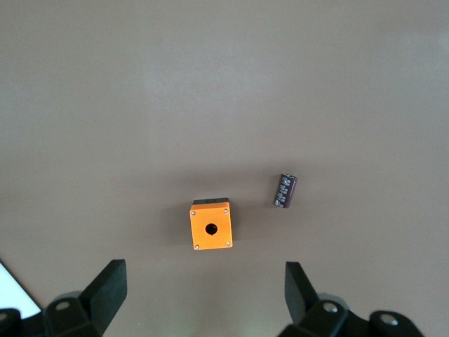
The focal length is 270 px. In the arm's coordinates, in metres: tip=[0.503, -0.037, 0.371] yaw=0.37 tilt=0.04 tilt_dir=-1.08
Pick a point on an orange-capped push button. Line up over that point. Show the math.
Orange-capped push button: at (209, 213)
Going straight down, the gripper lands at: (217, 170)
Gap right in the image ≈ -0.016 m
Gap up in the image ≈ -0.070 m
Image right, in the arm's axes = (cos(yaw), sin(yaw)) = (cos(0.37), sin(0.37)) = (0.932, 0.362)
Image up, in the arm's axes = (-sin(yaw), cos(yaw)) = (-0.362, 0.932)
Move = gap right · image right + gap up · image up = -0.016 · (0.932, 0.362) + (-0.070) · (-0.362, 0.932) = (0.010, -0.071) m
Target = tip + move = (0.503, -0.037) + (0.010, -0.071) = (0.513, -0.108) m
Distance to move = √(0.010² + (-0.071)²) = 0.072 m
Lined up before moving (within 0.02 m)? 0.072 ≥ 0.02, so no
